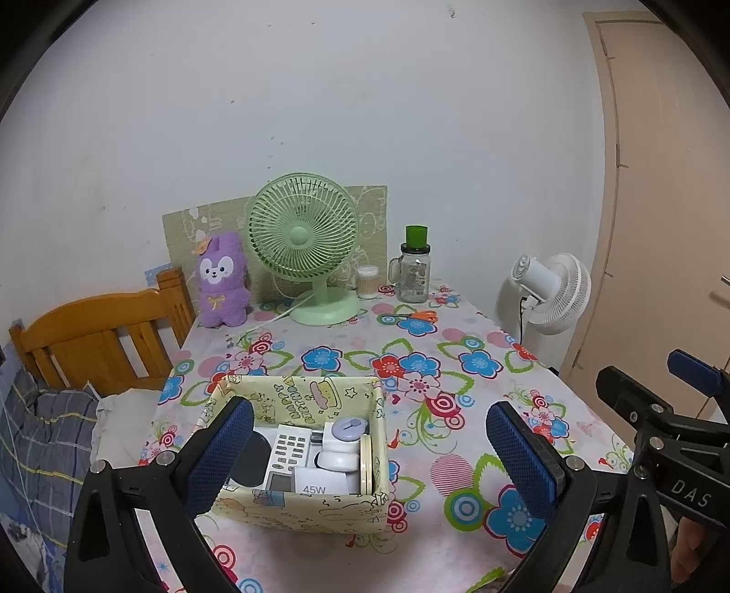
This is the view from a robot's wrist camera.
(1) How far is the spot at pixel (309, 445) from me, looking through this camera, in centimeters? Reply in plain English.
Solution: The estimated depth of the spot at pixel (309, 445) from the camera is 31.3 centimeters.
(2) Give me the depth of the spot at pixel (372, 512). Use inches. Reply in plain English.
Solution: The spot at pixel (372, 512) has a depth from the camera of 7.5 inches.
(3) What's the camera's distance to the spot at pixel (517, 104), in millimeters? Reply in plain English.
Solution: The depth of the spot at pixel (517, 104) is 609 millimeters.
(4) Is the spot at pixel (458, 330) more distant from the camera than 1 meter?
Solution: no
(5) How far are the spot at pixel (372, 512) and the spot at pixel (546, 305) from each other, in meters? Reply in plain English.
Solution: The actual distance between the spot at pixel (372, 512) and the spot at pixel (546, 305) is close to 0.838 meters.
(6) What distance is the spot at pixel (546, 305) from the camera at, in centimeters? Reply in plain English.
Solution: The camera is separated from the spot at pixel (546, 305) by 76.9 centimeters.
